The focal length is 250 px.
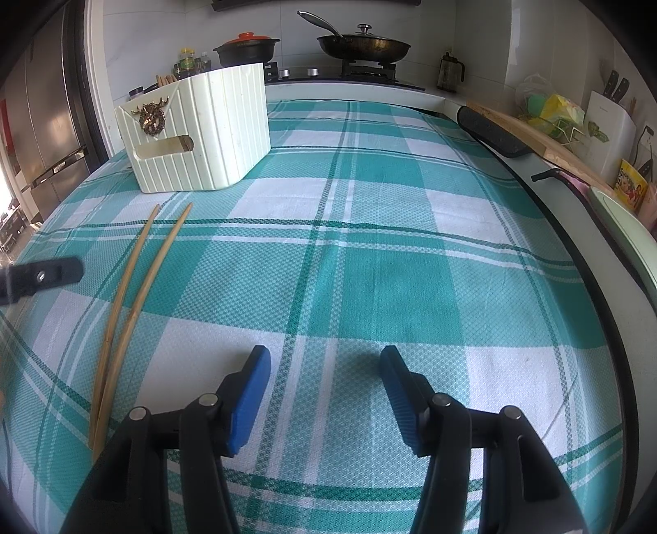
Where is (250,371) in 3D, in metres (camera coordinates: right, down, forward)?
(-0.029, 0.035, 0.092)

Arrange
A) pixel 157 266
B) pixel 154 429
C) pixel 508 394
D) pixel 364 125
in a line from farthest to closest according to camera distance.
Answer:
1. pixel 364 125
2. pixel 157 266
3. pixel 508 394
4. pixel 154 429

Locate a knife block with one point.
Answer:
(607, 123)

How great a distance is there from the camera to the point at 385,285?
6.00 inches

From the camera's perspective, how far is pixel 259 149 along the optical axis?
263 millimetres

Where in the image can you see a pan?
[363,43]

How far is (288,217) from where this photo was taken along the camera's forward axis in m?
0.198

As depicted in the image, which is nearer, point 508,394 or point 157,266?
point 508,394

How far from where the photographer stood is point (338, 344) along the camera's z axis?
0.421 ft

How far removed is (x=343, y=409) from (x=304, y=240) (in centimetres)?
11.8

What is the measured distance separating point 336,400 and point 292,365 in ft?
0.091

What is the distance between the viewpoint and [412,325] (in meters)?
0.134

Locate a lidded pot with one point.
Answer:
(246,47)

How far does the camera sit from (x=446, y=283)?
0.501ft

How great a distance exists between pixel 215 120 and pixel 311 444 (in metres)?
0.251

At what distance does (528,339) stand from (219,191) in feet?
0.971

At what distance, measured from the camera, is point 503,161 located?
0.972ft

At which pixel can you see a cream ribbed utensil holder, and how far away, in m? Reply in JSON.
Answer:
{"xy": [197, 136], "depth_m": 0.183}

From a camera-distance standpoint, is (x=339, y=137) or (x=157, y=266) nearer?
(x=157, y=266)

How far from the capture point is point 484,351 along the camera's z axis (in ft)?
0.397

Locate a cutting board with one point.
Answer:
[528, 131]

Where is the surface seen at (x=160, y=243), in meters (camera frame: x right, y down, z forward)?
(-0.140, -0.035, 0.183)

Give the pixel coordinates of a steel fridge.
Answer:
[41, 123]
